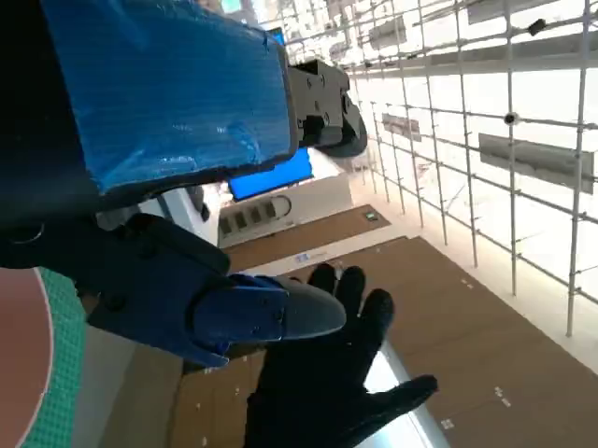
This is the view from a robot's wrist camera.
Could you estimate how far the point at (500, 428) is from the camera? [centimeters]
184.2 cm

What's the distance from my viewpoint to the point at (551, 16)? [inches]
90.7 in

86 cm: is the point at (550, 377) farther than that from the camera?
yes

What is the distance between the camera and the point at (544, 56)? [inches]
95.9 in

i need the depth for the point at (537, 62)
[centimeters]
249.1 cm

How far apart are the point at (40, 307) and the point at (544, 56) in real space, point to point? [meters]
3.086 m

